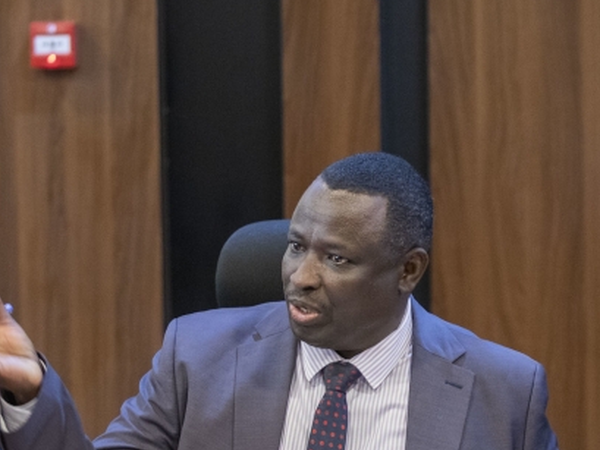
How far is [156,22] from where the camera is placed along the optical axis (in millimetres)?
4227

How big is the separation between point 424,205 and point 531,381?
39 centimetres

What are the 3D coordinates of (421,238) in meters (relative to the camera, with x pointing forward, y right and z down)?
(2.68, 0.22, 0.02)

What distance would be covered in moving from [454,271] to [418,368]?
1.62m

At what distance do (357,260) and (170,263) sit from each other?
1.85 metres

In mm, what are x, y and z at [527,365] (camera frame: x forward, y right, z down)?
(2576, 405, 250)

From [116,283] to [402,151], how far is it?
3.00 feet

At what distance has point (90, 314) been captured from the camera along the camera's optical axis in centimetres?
430

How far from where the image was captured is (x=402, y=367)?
2.59 metres

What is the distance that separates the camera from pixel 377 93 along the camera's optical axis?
13.7 ft

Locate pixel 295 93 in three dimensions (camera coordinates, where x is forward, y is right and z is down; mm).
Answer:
(4210, -11, -376)

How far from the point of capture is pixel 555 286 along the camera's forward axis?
4136mm

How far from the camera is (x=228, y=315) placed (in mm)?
2689

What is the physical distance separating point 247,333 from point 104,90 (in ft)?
5.87

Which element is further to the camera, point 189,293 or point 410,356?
point 189,293

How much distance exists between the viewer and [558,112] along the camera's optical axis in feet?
13.5

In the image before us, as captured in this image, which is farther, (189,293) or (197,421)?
(189,293)

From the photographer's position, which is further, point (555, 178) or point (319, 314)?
point (555, 178)

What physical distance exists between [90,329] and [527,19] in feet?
5.06

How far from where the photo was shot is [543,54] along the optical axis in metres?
4.12

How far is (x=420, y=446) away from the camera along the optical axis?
2.47 metres
